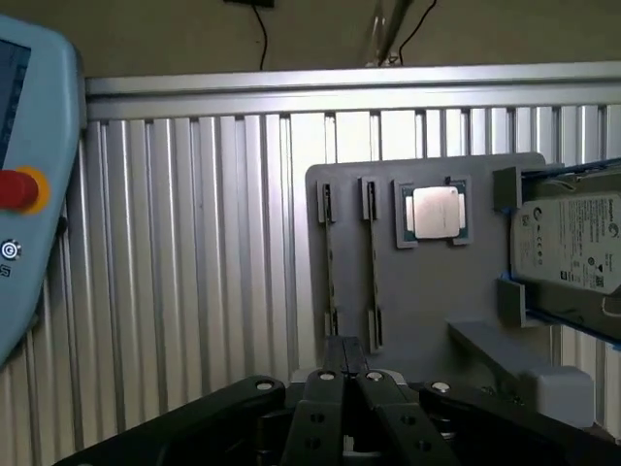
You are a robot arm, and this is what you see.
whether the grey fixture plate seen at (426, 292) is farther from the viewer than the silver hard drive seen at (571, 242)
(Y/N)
Y
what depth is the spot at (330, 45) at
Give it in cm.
115.6 cm
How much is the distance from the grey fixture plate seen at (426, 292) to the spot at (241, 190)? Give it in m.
0.185 m
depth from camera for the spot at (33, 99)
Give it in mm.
291 mm
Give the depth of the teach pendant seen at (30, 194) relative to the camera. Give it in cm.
28.4 cm
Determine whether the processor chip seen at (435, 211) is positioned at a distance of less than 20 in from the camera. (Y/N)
Y
